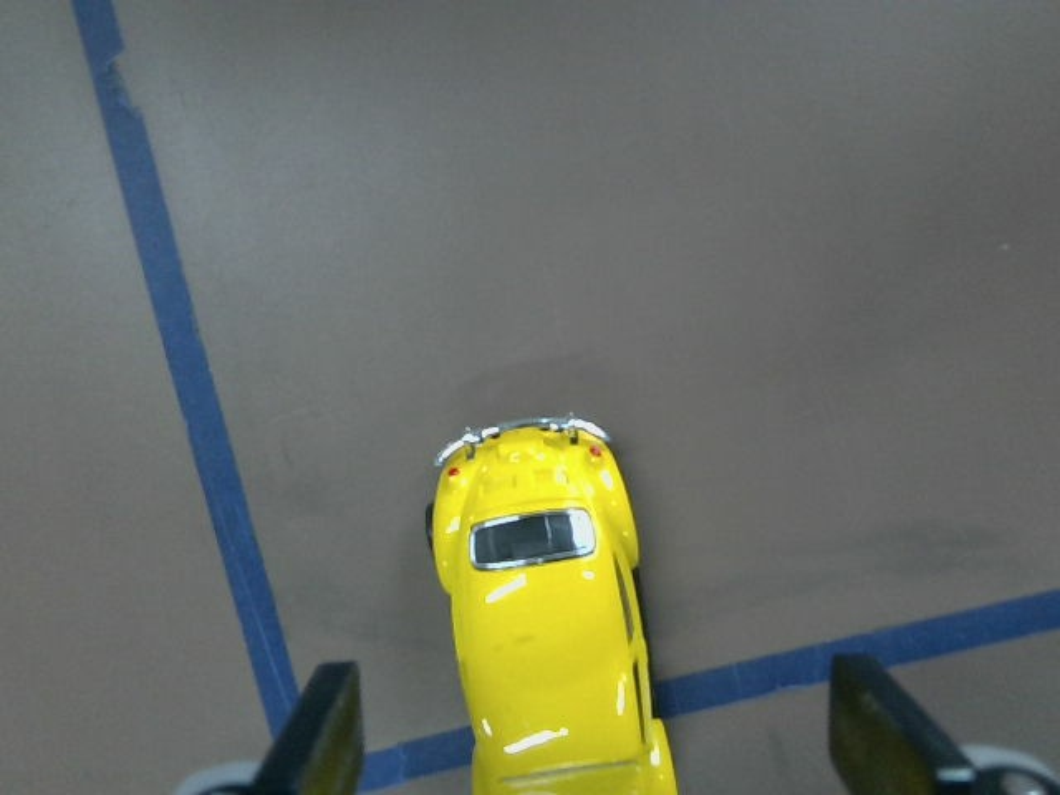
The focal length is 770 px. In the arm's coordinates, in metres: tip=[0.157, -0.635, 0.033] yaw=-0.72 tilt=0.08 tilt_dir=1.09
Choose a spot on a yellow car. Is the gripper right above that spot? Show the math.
Yellow car: pixel (532, 534)
Where the gripper would land: (590, 670)
Gap right in the image ~ -0.012 m
Gap up in the image ~ 0.029 m
Image right, in the arm's axes = (cos(yaw), sin(yaw)) = (cos(-0.72), sin(-0.72)) = (0.752, -0.659)
Image up, in the arm's axes = (-sin(yaw), cos(yaw)) = (0.659, 0.752)
Move = gap right * image right + gap up * image up = -0.012 * (0.752, -0.659) + 0.029 * (0.659, 0.752) = (0.010, 0.030) m
Goal = tip + move = (0.157, -0.635) + (0.010, 0.030) = (0.167, -0.605) m
Distance to move = sqrt(0.010**2 + 0.030**2) = 0.032 m
Lined up (within 0.02 m)? 0.032 >= 0.02, so no
